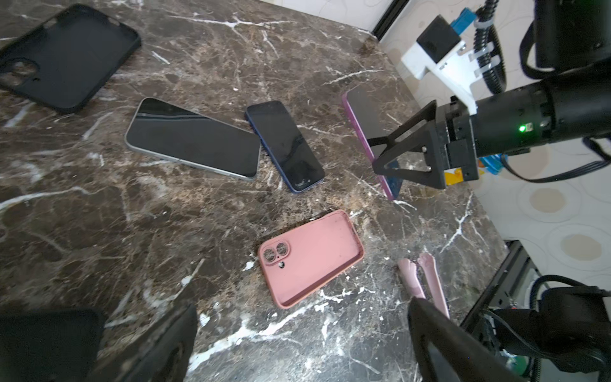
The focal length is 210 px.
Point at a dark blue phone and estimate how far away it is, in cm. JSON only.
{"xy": [268, 116], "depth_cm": 33.2}
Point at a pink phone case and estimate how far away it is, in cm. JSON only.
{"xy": [315, 251], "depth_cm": 28.5}
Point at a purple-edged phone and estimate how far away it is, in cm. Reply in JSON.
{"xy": [361, 112], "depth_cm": 27.4}
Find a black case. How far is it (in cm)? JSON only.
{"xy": [75, 51], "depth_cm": 24.7}
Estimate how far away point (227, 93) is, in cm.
32.7
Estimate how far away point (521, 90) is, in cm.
20.1
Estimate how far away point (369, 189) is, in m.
0.38
